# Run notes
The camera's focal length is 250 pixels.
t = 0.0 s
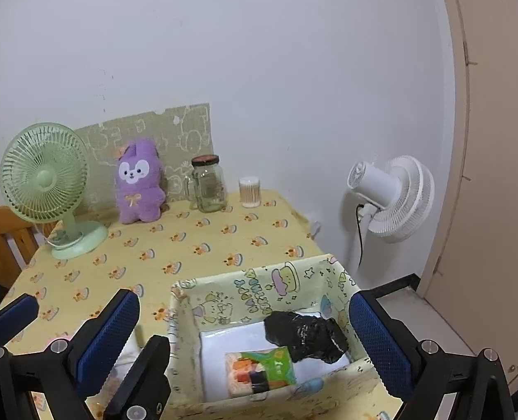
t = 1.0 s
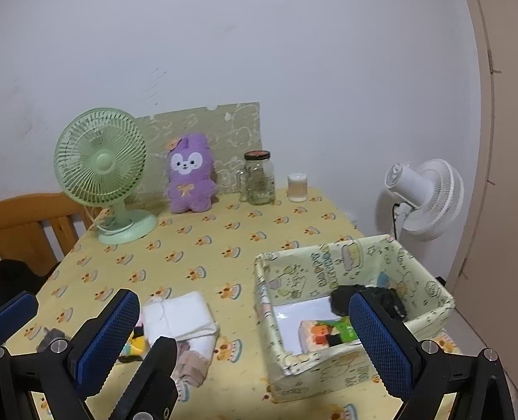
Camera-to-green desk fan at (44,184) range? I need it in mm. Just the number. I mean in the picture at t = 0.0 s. 365
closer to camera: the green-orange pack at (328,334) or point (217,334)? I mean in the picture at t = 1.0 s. green-orange pack at (328,334)
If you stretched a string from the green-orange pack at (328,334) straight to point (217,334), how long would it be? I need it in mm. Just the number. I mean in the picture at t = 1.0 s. 146
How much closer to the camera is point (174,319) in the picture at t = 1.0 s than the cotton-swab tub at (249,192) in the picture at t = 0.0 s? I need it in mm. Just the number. 383
